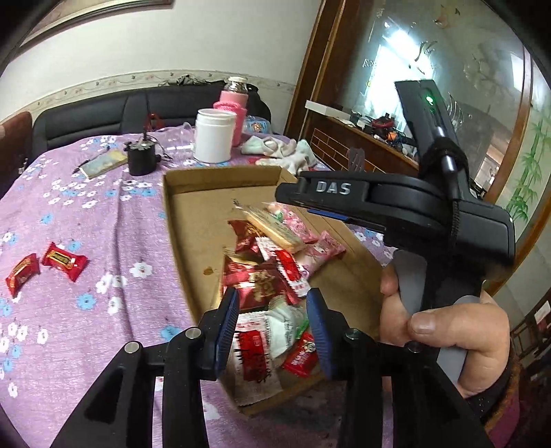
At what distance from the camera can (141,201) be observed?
0.885ft

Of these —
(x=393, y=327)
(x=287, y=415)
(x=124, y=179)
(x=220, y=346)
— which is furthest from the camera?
(x=124, y=179)

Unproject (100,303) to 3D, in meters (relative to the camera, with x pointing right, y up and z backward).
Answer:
(-0.170, -0.065, -0.150)

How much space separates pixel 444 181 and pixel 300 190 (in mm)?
81

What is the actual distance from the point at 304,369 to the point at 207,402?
84 millimetres

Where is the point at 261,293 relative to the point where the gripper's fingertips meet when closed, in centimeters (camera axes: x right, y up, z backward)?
(-0.8, -1.0, -3.7)

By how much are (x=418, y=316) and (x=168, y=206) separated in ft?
0.939

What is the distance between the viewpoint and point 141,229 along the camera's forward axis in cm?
23.3

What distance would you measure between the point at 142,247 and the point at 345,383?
0.847 feet

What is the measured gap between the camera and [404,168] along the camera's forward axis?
29.91 inches

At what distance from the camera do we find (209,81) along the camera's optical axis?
1.234 meters

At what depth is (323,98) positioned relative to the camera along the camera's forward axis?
120.6 centimetres

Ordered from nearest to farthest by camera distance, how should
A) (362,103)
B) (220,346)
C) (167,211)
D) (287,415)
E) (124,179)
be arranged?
(220,346) < (287,415) < (167,211) < (124,179) < (362,103)

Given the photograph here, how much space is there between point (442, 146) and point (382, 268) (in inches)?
7.36

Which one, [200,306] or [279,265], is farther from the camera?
[279,265]

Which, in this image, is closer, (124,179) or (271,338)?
(271,338)

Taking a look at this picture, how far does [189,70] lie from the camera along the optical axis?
1.111 meters

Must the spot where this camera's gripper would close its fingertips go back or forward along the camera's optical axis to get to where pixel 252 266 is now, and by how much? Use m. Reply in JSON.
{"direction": "forward", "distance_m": 0.050}

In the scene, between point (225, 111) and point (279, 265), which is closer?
point (279, 265)

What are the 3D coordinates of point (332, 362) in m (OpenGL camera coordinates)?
(0.022, -0.046, -0.067)

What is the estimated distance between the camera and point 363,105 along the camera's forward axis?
110.7cm

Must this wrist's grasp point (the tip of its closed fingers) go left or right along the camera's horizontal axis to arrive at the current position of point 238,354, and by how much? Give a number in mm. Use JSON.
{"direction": "left", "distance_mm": 25}

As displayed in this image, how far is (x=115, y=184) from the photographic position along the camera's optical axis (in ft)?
0.956

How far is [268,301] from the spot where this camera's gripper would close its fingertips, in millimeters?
41

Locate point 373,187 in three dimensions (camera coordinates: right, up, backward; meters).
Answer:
(0.046, 0.023, -0.085)

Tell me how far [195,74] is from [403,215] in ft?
5.680

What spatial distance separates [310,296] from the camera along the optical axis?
0.377 feet
